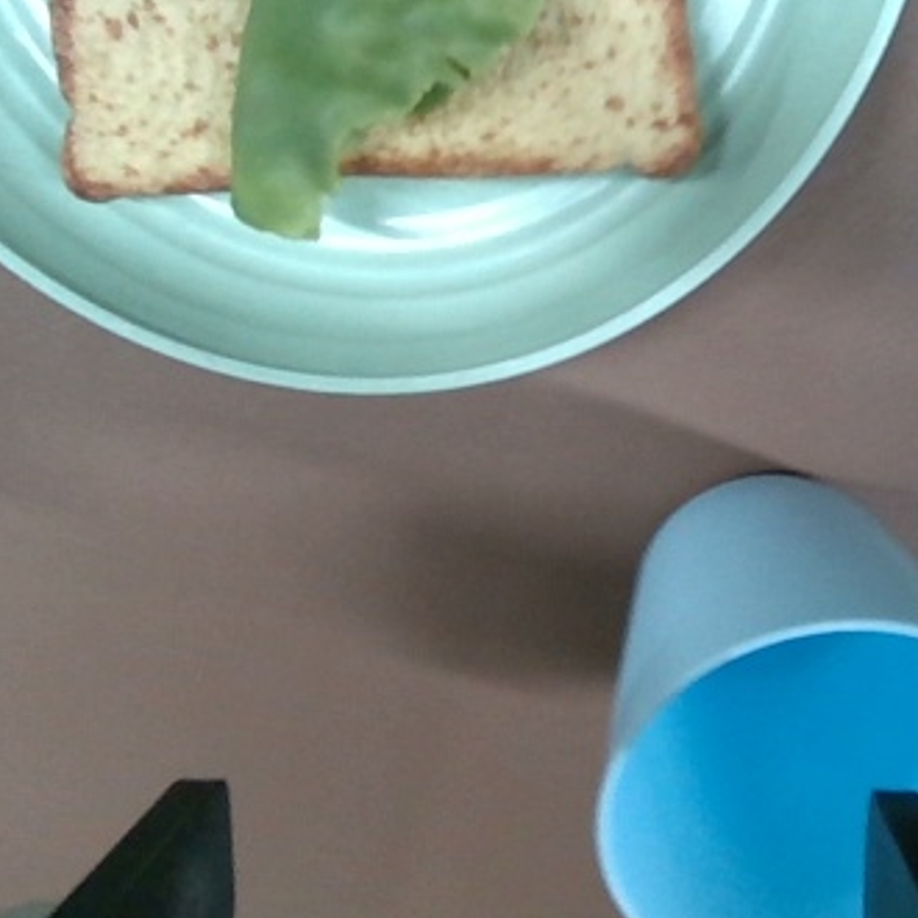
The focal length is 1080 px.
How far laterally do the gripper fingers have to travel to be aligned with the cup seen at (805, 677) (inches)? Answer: right: 2.1 inches
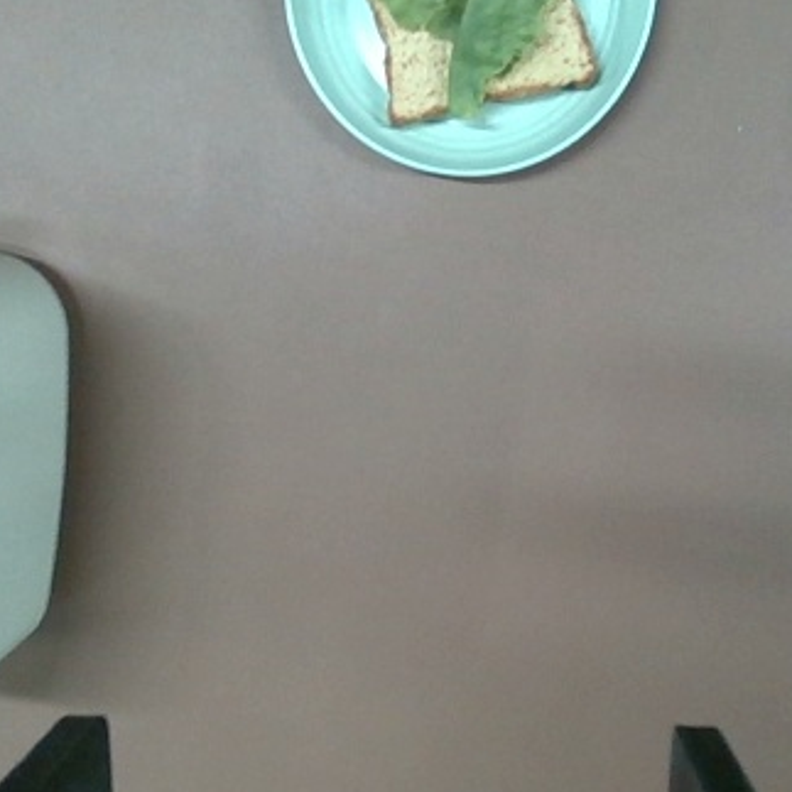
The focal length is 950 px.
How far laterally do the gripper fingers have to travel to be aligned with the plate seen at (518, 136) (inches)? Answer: right: 1.9 inches
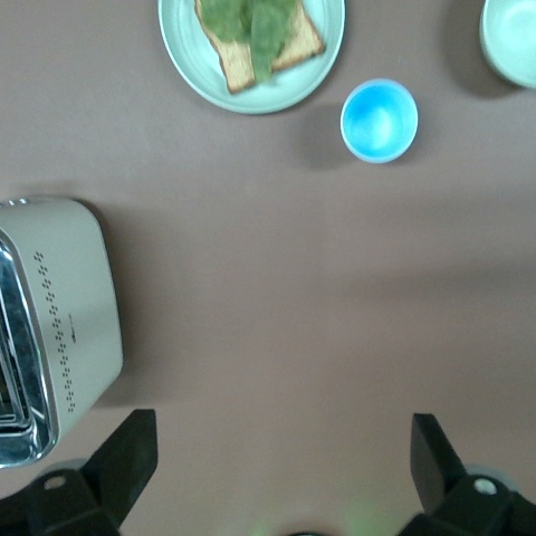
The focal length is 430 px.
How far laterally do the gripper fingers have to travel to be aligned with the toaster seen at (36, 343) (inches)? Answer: left: 9.5 inches
